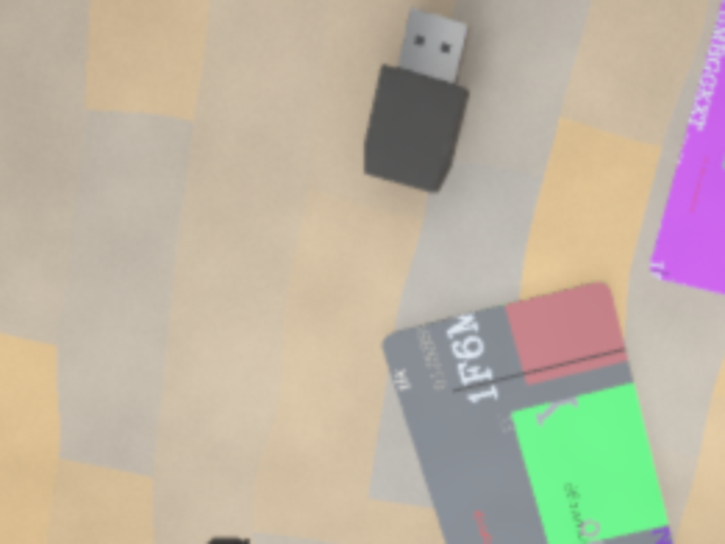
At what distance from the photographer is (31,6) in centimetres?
18.2

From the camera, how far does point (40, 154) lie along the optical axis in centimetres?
18.8

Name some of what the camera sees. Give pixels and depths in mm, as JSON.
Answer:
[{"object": "USB stick", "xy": [418, 106], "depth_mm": 156}, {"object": "card", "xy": [537, 464], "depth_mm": 173}]

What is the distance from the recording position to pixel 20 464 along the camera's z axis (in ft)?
0.674

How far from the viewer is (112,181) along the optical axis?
18.5 centimetres
